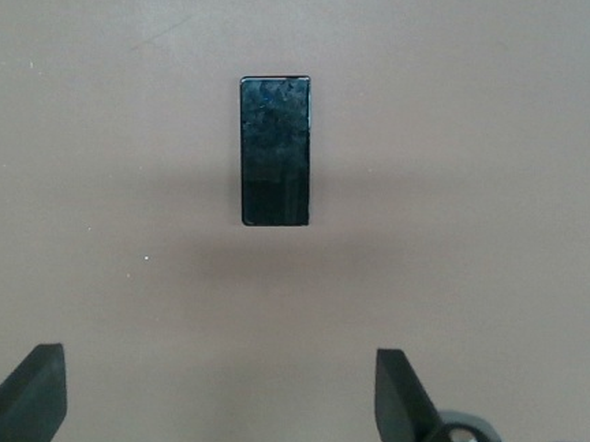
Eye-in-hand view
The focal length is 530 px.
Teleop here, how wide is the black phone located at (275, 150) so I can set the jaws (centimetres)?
7.0 cm.
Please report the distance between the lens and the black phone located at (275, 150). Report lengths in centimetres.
54.7 cm.
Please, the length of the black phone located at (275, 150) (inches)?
6.1 in.
